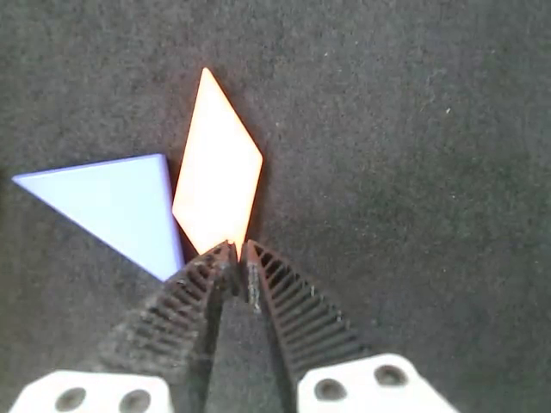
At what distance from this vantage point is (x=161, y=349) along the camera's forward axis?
0.273ft

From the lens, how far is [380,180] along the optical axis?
143 millimetres

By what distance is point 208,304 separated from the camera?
9.9 cm

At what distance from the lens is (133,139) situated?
13.6cm

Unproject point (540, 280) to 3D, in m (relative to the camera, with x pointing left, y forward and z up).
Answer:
(-0.104, 0.151, -0.031)

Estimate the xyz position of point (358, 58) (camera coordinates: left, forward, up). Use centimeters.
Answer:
(-3.1, 13.9, 5.0)

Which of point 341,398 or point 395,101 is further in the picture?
point 395,101

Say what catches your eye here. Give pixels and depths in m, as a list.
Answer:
- dark blue triangle (113, 202): 0.132 m
- orange parallelogram (217, 176): 0.133 m

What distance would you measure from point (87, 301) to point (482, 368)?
0.494 feet

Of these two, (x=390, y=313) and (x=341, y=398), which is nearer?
(x=341, y=398)

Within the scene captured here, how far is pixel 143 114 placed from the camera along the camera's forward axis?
135 mm

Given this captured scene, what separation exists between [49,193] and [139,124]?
0.123ft

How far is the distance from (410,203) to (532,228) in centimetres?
4.9

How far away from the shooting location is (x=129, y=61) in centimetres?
13.4

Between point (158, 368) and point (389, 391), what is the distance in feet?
0.15

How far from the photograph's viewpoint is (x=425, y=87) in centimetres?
14.1

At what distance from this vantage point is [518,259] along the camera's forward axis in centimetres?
14.9
